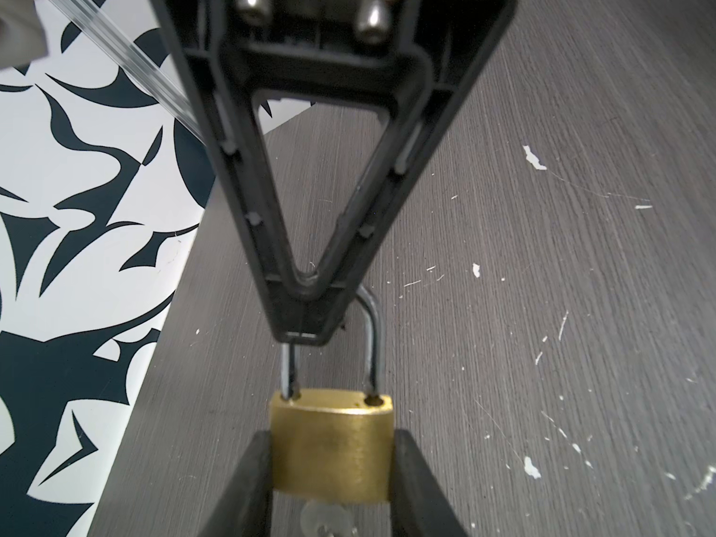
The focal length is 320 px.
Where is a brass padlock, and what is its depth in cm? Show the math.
Position in the image: (331, 427)
Edges: (272, 396), (379, 394)
Size in pixels = √((379 - 272)² + (396 - 394)²) = 107 px
Real size ≈ 3.1 cm
Depth = focal length · real size / size in pixels = 320 · 3.1 / 107 = 9.3 cm
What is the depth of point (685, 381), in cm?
17.7
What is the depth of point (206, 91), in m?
0.062
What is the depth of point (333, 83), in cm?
7.1
